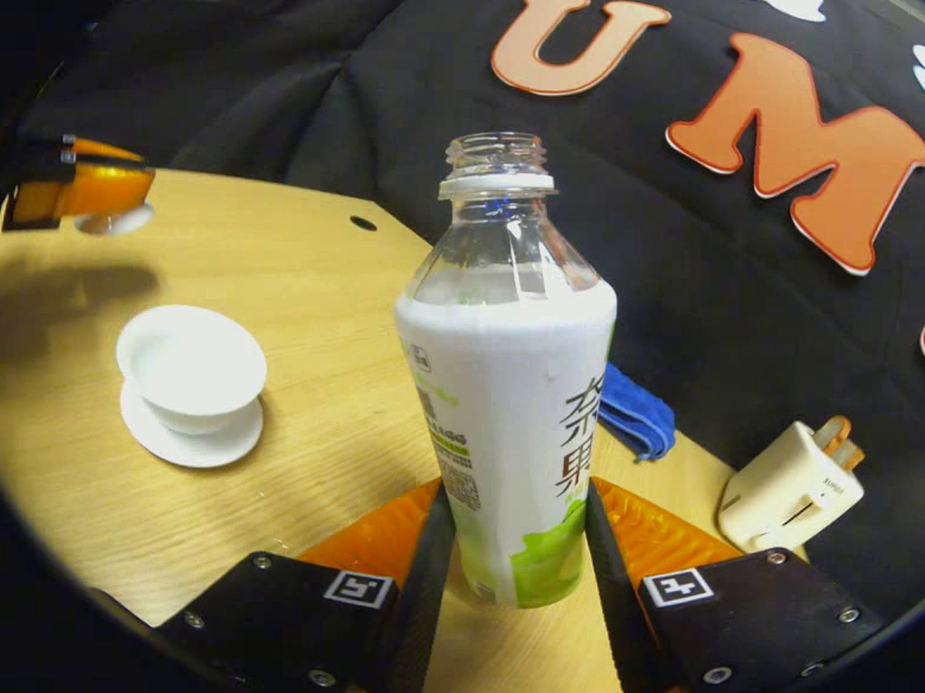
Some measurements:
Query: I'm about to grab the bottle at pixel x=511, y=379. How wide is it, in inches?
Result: 1.9 inches
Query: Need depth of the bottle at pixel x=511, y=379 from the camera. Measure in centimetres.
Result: 8.1 centimetres
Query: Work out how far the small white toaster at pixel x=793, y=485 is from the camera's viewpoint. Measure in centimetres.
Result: 29.2 centimetres
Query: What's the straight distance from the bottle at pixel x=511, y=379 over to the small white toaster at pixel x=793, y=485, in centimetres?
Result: 41.6 centimetres
